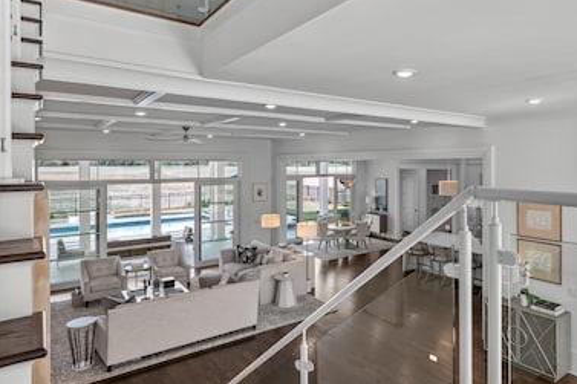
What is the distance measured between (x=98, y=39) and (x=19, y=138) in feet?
3.82

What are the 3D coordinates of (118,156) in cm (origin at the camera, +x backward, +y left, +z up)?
(-886, 343, 79)

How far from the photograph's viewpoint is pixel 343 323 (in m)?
4.48

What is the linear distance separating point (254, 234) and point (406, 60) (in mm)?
8488

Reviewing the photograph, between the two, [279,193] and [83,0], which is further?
[279,193]

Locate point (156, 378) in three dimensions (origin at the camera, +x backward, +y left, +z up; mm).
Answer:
(-4853, 1396, -2062)

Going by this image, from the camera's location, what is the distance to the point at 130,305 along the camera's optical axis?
5.05 m

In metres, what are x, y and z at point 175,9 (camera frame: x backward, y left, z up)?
(-3.04, 0.82, 1.39)

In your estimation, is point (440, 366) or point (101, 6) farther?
point (101, 6)

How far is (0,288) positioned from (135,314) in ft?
12.9

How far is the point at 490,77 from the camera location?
253 centimetres

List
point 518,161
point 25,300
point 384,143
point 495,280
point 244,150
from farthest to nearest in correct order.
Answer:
1. point 244,150
2. point 384,143
3. point 518,161
4. point 25,300
5. point 495,280

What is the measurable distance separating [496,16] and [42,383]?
2144mm

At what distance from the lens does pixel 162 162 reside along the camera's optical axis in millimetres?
9552

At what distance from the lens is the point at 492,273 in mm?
1207

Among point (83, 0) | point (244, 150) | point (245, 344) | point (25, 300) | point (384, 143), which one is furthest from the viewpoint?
point (244, 150)

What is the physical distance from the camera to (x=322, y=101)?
359 centimetres

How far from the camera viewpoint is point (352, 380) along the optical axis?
12.5 ft

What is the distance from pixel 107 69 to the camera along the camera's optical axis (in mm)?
2761

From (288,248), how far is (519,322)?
26.9ft

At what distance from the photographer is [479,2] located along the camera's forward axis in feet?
4.44

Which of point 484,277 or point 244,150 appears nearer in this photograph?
point 484,277

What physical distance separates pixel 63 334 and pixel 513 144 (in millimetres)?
6706
